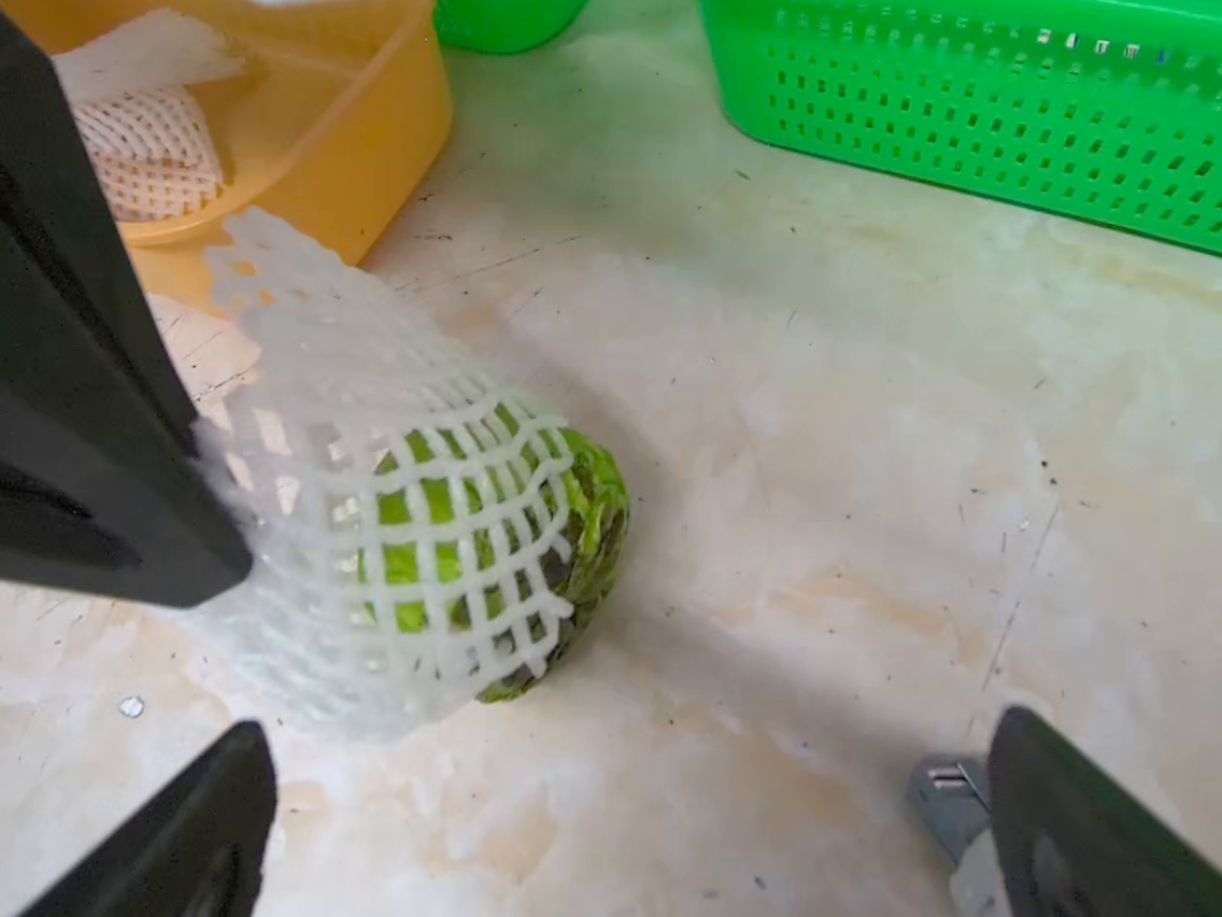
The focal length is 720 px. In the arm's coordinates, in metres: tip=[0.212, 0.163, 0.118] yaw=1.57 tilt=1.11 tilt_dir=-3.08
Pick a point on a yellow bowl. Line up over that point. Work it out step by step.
Yellow bowl: at (358, 100)
Going straight down, the gripper lands at: (666, 848)
Error right in the image: about -0.098 m
Error up in the image: about 0.202 m
Image right, in the arm's axes = (cos(yaw), sin(yaw)) = (cos(1.57), sin(1.57)) = (0.001, 1.000)
Image up, in the arm's axes = (-sin(yaw), cos(yaw)) = (-1.000, 0.001)
Move = error right * image right + error up * image up = -0.098 * (0.001, 1.000) + 0.202 * (-1.000, 0.001) = (-0.202, -0.098) m
New position = tip + move = (0.212, 0.163) + (-0.202, -0.098) = (0.010, 0.065) m
Length of the move = sqrt((-0.202)^2 + (-0.098)^2) = 0.225 m
Lined up already (within 0.02 m)? 0.225 >= 0.02, so no
